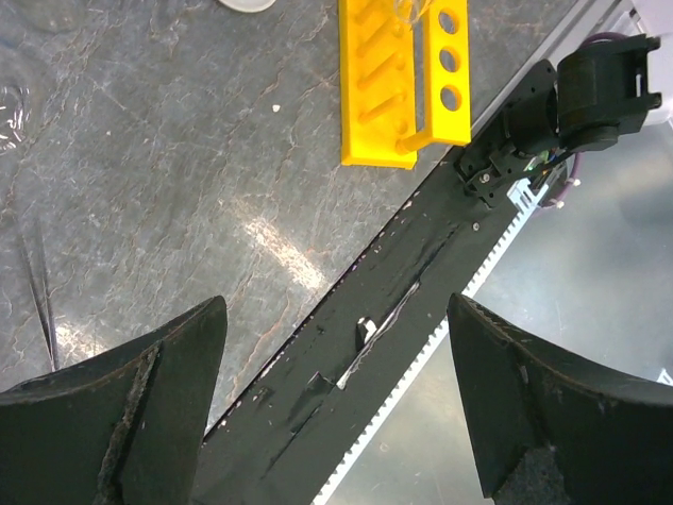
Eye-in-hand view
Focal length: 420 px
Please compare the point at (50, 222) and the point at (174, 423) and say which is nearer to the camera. the point at (174, 423)
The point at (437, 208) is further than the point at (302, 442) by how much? 66 mm
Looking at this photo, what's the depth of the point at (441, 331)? 434 mm
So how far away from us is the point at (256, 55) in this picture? 364 mm
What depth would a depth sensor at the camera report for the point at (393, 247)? 415 mm
